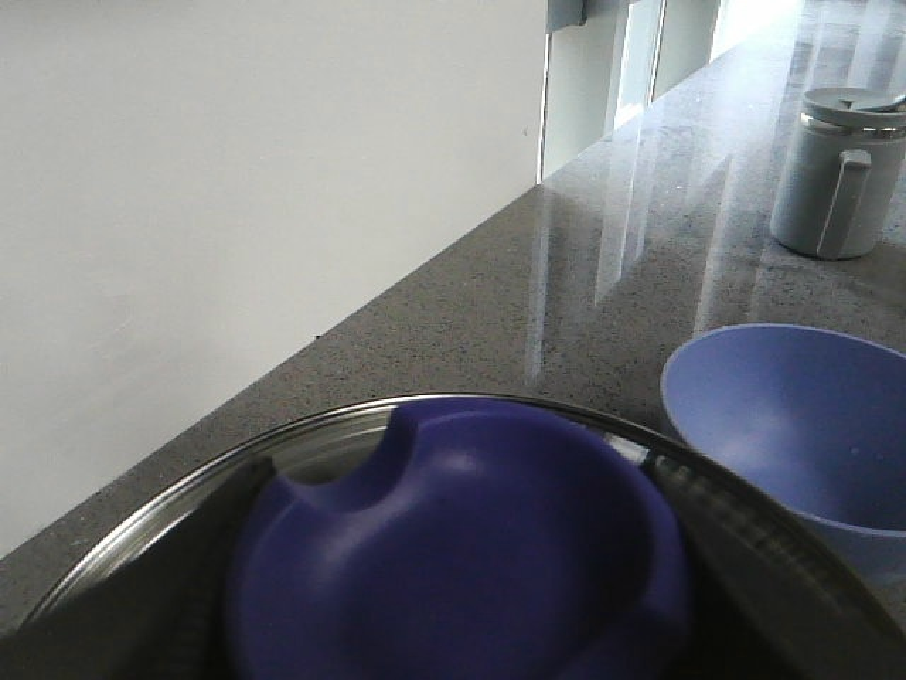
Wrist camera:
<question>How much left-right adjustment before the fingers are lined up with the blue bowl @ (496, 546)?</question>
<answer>right 0.006 m</answer>
